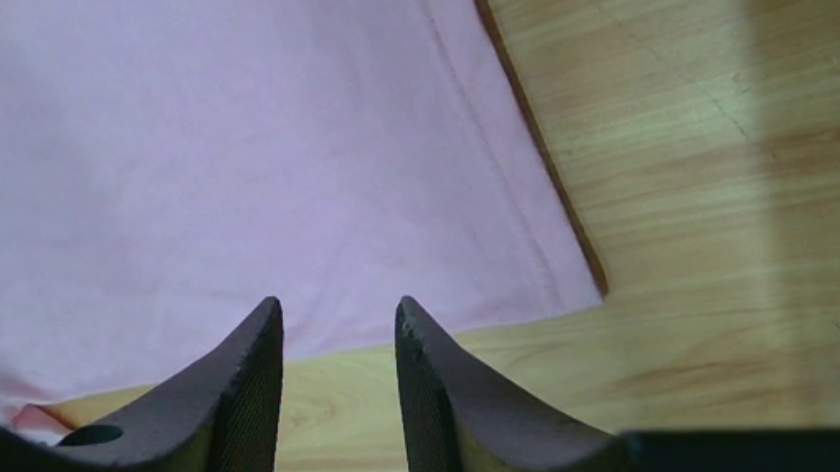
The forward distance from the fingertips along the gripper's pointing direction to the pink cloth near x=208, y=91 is 5.8 in.
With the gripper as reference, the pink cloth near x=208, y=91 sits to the left.
